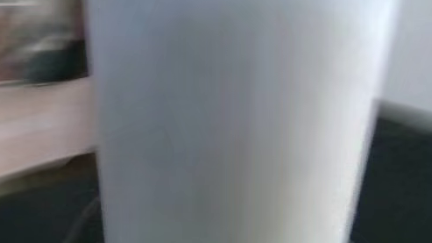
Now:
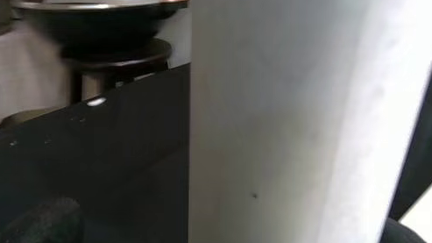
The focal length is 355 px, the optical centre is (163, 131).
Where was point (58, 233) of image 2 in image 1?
on the gripper
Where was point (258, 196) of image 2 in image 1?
moved
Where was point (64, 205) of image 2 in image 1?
on the gripper
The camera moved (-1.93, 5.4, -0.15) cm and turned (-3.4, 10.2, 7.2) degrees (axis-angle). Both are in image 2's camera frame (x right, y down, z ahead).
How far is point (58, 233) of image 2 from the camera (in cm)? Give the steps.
Same point in image 1: it moves with the camera, so can't triangulate
Depth by eye ≈ 7.9 cm
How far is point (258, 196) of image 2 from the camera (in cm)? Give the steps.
Same point in image 1: it moved, so can't triangulate
Depth by eye ≈ 6.0 cm
